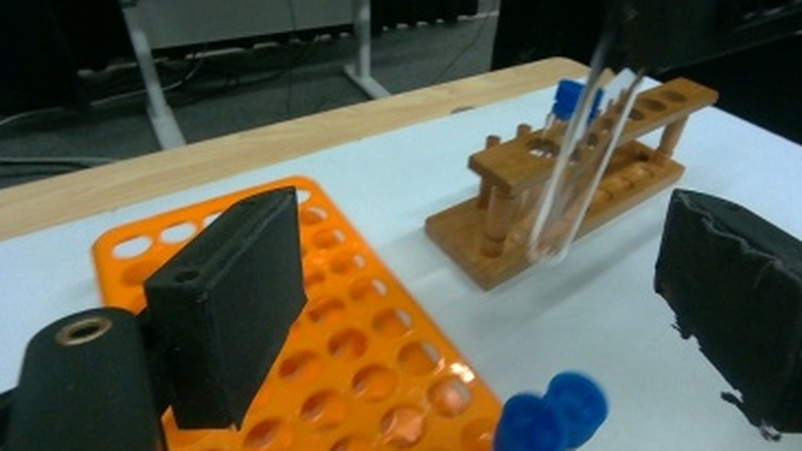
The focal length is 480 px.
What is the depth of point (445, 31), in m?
2.567
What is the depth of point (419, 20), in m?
2.563
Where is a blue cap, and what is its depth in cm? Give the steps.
Location: (531, 434)
Opposite edges: (498, 428), (564, 428)
Size in pixels = 564 - 498 = 66 px
Actual size ≈ 1.6 cm
Depth = focal length * actual size / size in pixels = 480 * 1.6 / 66 = 11.6 cm
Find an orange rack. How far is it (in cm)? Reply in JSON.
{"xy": [373, 395], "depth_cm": 19.7}
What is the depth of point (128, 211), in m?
0.339
